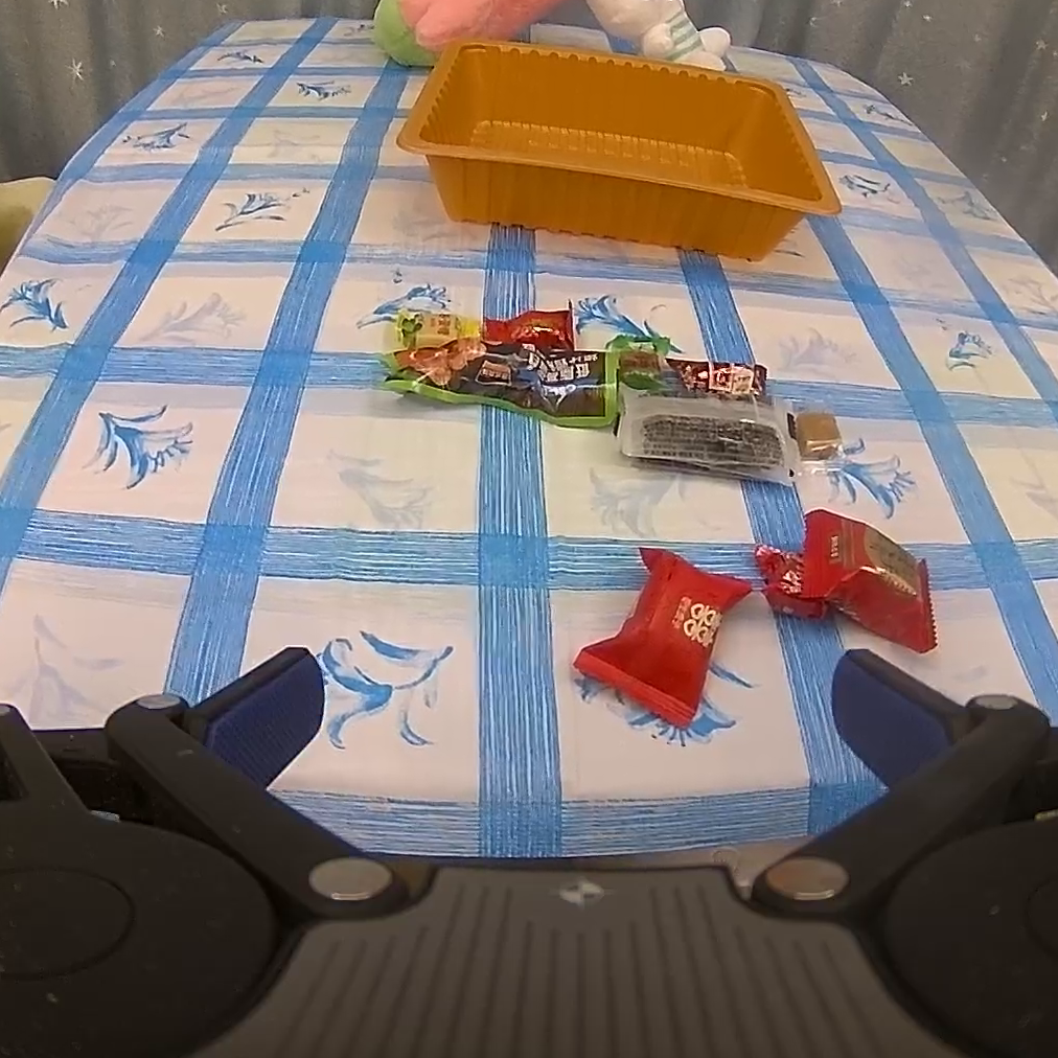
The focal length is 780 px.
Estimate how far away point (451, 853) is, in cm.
23.4
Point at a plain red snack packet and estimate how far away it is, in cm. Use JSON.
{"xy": [654, 661], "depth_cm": 27.6}
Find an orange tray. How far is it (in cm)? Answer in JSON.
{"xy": [608, 169], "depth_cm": 43.4}
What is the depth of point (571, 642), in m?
0.29
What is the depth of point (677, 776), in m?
0.26
